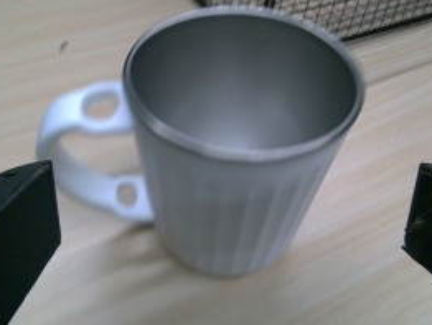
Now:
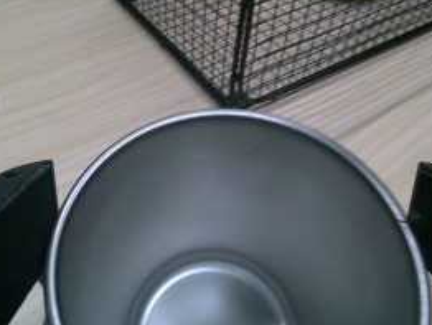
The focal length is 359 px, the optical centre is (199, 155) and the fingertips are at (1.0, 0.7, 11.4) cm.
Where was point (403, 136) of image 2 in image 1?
[407, 94]
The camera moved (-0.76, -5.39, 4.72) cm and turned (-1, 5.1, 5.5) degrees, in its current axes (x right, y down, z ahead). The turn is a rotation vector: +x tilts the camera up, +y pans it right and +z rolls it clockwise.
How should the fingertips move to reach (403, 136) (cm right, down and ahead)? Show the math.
Match in image 1: (407, 94)
Lens distortion: small
Without the rotation = (407, 94) rotated by (1, -5.1, -5.5) degrees = (360, 73)
Disparity in y = 73 - 136 = -63 px
Pixels from centre = 73 - 155 = -82 px
Depth = (focal length * move down - pixels from centre * move ahead) / disparity = (359 * (-5.39) - (-82) * 4.72) / (-63) = (-1935.01 - (-387.04)) / (-63) = -1547.97 / (-63) = 24.6 cm
Right of the camera = (x - centre x) * depth / focal length = (403 - 199) * 24.6 / 359 = 14.0 cm
Down from the camera = (y - centre y) * depth / focal length = (136 - 155) * 24.6 / 359 = -1.3 cm
From the fingertips = (right, down, depth) - fingertips = (14.0, -1.3, 24.6) - (1.0, 0.7, 11.4) = (13.0, -2.0, 13.2) cm
Would the fingertips close on that exact spot? no
